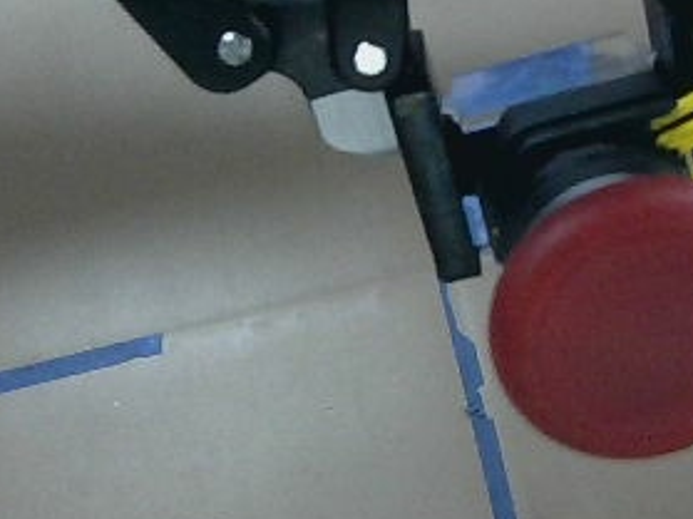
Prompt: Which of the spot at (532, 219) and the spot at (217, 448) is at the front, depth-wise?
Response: The spot at (532, 219).

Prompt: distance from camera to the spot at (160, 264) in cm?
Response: 57.5 cm.

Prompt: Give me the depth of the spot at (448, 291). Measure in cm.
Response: 55.0 cm.

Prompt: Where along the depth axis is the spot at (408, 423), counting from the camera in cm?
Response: 53.7 cm.

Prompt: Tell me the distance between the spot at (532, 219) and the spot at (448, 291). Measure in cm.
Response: 37.5 cm.

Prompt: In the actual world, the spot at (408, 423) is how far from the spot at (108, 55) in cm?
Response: 24.7 cm.

